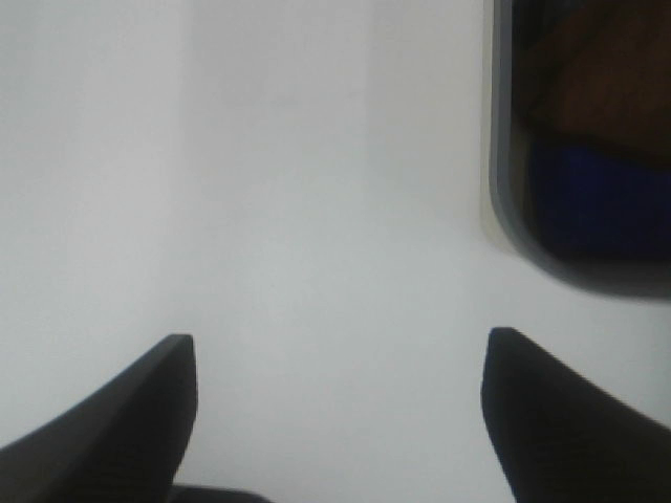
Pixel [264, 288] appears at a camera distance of 426 millimetres.
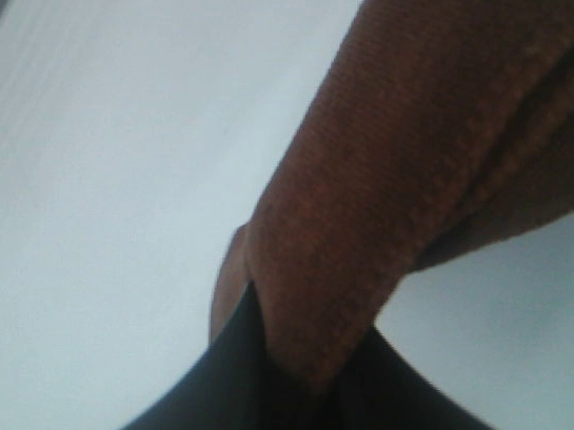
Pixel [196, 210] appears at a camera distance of 353 millimetres.
